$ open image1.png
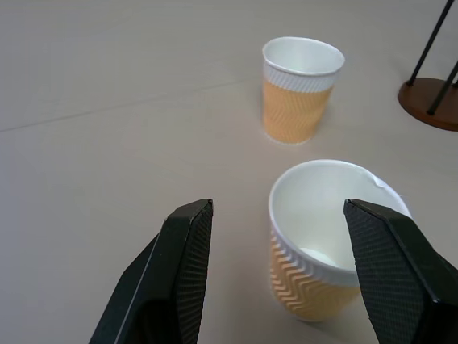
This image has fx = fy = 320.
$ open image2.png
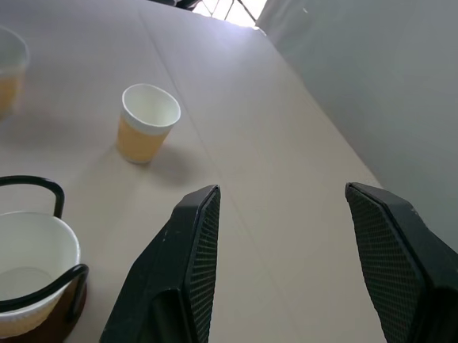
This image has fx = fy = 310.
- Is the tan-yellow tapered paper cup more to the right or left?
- Left.
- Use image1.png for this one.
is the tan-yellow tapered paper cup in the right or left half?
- Right.
